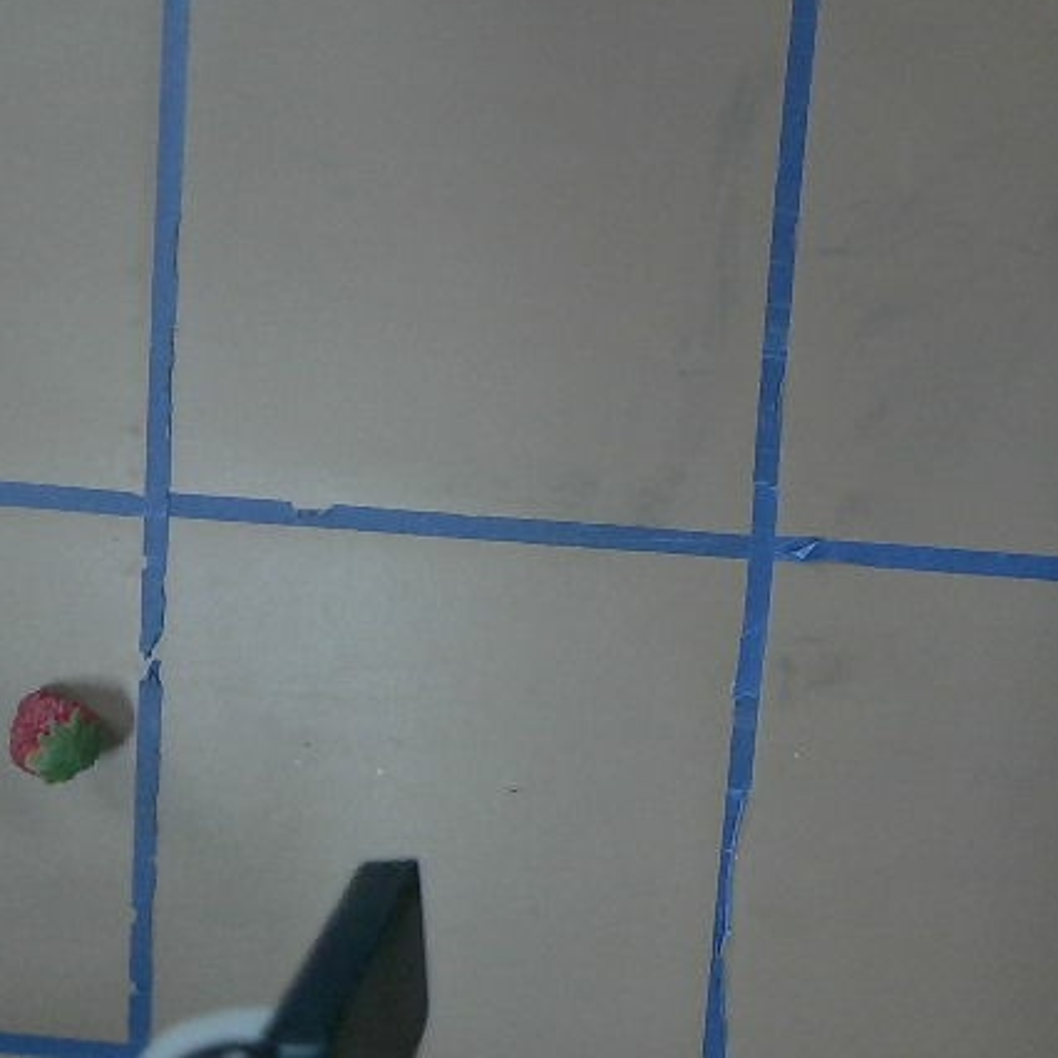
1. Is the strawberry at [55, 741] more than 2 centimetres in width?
yes
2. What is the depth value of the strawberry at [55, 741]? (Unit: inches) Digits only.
17.6
